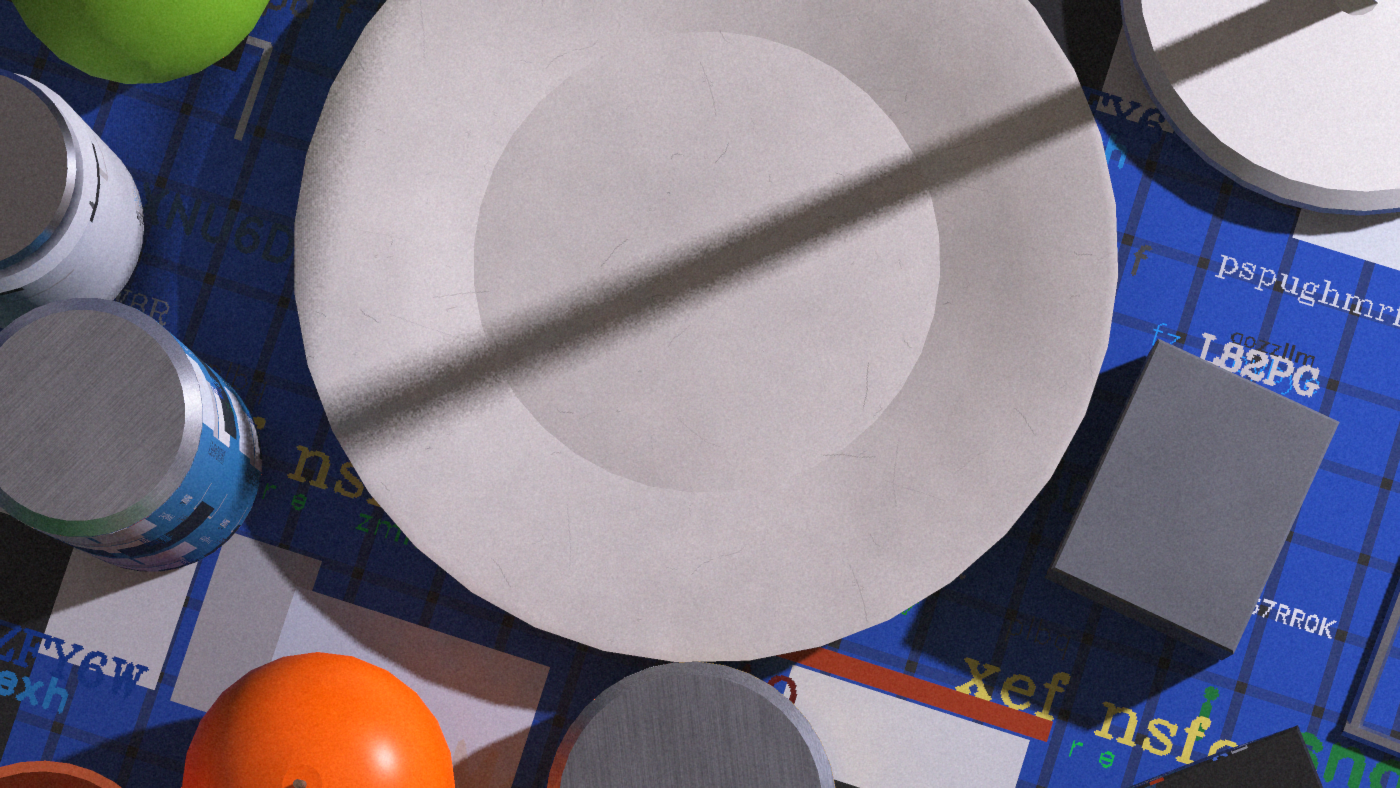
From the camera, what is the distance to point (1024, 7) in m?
1.144

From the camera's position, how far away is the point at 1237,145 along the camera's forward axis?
1.142 m

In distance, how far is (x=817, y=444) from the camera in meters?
1.148

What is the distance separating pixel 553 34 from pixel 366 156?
6.9 cm

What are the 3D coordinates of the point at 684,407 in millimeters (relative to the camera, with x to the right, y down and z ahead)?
(-5, 4, 1151)

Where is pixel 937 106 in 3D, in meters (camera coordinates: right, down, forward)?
(0.072, -0.087, 1.156)

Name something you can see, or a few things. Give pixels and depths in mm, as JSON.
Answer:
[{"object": "can", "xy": [121, 437], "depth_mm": 1035}, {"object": "box", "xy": [1192, 500], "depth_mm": 1113}]

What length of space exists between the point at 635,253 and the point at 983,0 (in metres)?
0.130

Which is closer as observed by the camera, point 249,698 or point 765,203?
point 249,698

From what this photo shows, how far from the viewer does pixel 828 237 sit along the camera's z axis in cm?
115.6

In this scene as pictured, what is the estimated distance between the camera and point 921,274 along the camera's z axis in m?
1.154

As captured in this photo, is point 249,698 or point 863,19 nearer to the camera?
point 249,698

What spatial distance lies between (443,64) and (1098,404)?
224 millimetres

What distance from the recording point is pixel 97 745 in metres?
1.147

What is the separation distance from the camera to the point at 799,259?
115.6 cm

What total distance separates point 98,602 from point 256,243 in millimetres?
119

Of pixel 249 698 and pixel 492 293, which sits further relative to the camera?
pixel 492 293

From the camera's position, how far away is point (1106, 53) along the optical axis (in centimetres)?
116.5
